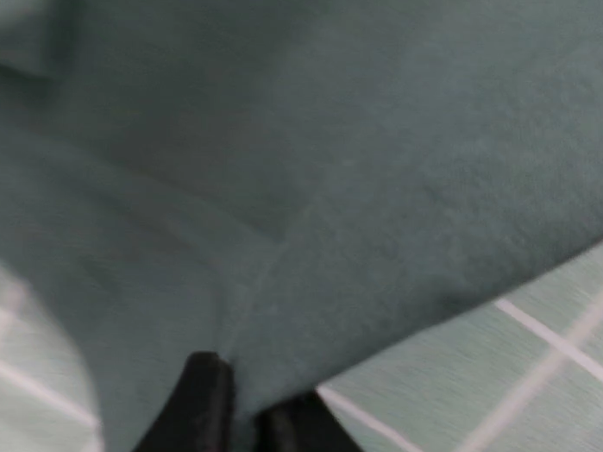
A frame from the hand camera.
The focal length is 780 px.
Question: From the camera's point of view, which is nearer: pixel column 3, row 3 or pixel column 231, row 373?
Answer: pixel column 231, row 373

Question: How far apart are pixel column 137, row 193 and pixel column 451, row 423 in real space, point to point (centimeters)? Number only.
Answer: 10

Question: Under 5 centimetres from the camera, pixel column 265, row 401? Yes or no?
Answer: No

